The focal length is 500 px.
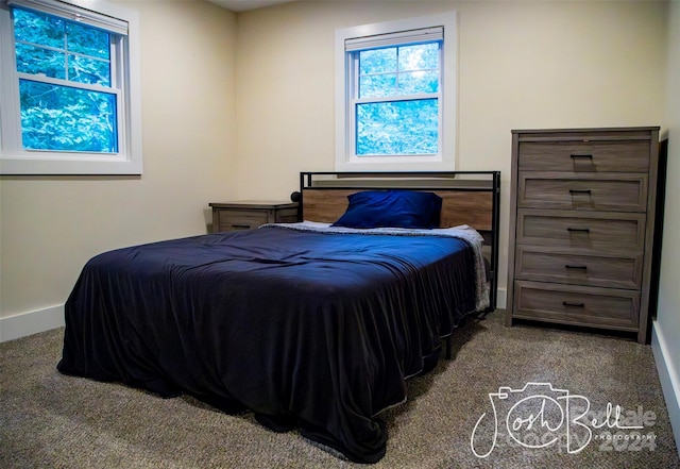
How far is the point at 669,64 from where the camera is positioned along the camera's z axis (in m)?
2.71

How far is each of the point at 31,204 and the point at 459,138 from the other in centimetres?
278

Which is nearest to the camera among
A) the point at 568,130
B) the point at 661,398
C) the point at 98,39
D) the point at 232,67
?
the point at 661,398

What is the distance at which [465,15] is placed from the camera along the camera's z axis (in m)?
3.50

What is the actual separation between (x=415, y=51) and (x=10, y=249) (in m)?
2.98

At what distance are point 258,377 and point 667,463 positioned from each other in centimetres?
136

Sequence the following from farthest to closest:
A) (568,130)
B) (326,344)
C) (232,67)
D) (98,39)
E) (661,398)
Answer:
(232,67) → (98,39) → (568,130) → (661,398) → (326,344)

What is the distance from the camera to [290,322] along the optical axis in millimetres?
1726

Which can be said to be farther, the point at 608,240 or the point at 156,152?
the point at 156,152

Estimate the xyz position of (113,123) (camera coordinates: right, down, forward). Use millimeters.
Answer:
(-1565, -762, 3467)

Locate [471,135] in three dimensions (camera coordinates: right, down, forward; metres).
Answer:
(0.93, -0.70, 3.55)

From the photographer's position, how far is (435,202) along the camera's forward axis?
11.4 feet

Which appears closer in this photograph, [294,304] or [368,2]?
[294,304]

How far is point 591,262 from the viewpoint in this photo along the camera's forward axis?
2.88m

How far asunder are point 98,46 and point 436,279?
2.73m

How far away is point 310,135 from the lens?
4.15m

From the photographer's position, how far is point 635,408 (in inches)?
77.6

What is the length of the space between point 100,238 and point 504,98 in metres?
2.88

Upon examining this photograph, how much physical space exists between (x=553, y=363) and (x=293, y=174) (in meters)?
2.56

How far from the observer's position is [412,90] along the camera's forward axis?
3.79 meters

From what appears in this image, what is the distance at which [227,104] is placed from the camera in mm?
4375

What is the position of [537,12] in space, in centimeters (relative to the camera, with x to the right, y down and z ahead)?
(129, -146, 329)

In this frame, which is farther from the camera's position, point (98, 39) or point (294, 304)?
point (98, 39)
